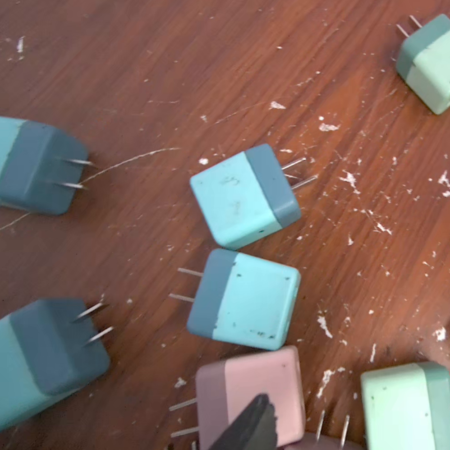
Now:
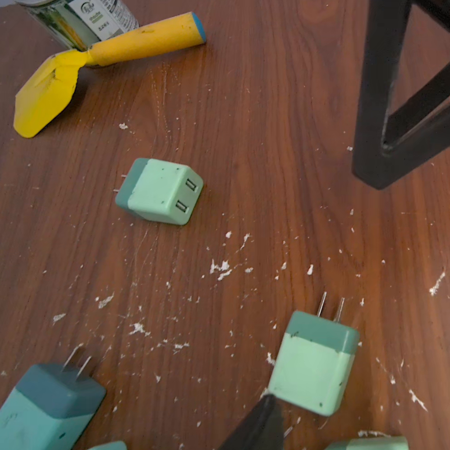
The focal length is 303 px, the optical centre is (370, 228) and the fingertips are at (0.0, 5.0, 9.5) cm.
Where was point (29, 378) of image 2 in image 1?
[259, 155]
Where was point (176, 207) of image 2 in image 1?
out of view
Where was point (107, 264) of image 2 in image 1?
[344, 91]
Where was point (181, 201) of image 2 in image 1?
out of view
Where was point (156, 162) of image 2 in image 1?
out of view
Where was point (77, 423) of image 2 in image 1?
[273, 228]
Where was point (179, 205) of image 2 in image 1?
out of view
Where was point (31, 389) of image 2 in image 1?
[261, 169]
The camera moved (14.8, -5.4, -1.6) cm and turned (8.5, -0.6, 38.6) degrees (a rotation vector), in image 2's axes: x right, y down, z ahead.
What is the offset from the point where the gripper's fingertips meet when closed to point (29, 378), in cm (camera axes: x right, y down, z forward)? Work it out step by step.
In image 1: (259, 155)
Lens distortion: small
Corrected for the turn = (259, 155) rotated by (-8.5, 0.6, -38.6) degrees = (256, 281)
Shift in x = 256 - 29 = 227 px
Pixels from centre = 256 - 370 = -114 px
Depth = (focal length × move right - pixels from centre × move ahead) / shift = (303 × 14.8 - (-114) × (-1.6)) / 227 = (4484.4 - 182.4) / 227 = 4302 / 227 = 19.0 cm
Right of the camera ≈ -21.5 cm
Down from the camera ≈ 8.7 cm
Offset = (right, down, depth) - fingertips = (-21.5, 8.7, 19.0) - (0.0, 5.0, 9.5) = (-21.5, 3.7, 9.5) cm
Between the fingers? no
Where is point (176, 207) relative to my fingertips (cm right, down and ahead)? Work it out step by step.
In image 1: out of view, so can't triangulate
Estimated depth ≈ 22.6 cm
Right of the camera = (x - centre x) × depth / focal length = (176 - 370) × 22.6 / 303 = -14.5 cm
Down from the camera = (y - centre y) × depth / focal length = (207 - 228) × 22.6 / 303 = -1.6 cm
Offset = (right, down, depth) - fingertips = (-14.5, -1.6, 22.6) - (0.0, 5.0, 9.5) = (-14.5, -6.6, 13.1) cm
Between the fingers? no
